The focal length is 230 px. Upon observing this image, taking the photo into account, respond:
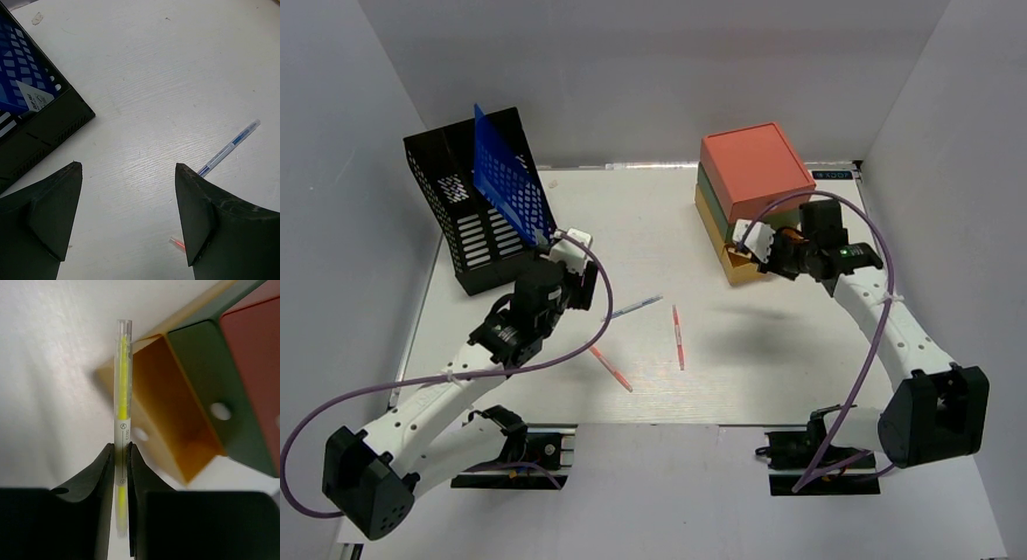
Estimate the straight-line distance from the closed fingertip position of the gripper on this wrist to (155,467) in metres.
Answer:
0.216

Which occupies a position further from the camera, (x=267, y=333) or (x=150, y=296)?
(x=150, y=296)

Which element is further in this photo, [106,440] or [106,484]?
[106,440]

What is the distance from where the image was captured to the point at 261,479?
0.485 metres

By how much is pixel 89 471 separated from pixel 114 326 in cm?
24.0

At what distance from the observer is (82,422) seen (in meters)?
0.293

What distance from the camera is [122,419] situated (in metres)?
0.127

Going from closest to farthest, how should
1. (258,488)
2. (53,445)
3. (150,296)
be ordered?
1. (53,445)
2. (150,296)
3. (258,488)

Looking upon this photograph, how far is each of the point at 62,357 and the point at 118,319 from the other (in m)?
0.087

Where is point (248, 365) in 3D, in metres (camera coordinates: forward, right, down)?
(0.178, 0.083, -0.042)

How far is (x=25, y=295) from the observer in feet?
0.790

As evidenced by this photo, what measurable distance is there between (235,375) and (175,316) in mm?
144

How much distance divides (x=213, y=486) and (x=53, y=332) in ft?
1.188

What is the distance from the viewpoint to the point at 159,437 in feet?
0.857

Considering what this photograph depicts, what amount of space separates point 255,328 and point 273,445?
0.380 ft

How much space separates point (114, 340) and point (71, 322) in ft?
0.185

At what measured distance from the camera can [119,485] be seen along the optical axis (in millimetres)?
137

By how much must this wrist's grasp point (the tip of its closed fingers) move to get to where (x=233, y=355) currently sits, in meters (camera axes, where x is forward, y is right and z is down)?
(0.034, 0.085, -0.070)

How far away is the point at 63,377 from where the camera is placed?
273mm

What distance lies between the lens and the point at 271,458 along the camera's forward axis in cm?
23.3

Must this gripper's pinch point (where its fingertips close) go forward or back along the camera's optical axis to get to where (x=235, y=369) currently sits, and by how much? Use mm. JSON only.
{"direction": "forward", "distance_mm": 42}

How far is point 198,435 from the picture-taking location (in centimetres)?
36.6

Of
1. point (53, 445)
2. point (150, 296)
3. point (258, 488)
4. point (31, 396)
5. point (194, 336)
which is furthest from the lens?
point (258, 488)

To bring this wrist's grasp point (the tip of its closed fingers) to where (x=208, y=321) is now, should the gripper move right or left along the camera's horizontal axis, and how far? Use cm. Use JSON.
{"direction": "right", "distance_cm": 6.5}

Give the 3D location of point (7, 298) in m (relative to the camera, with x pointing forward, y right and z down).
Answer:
(0.234, -0.139, -0.128)

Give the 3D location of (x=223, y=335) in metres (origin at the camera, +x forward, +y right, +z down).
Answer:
(0.178, 0.064, -0.065)

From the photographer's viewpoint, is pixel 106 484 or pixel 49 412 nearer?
pixel 106 484
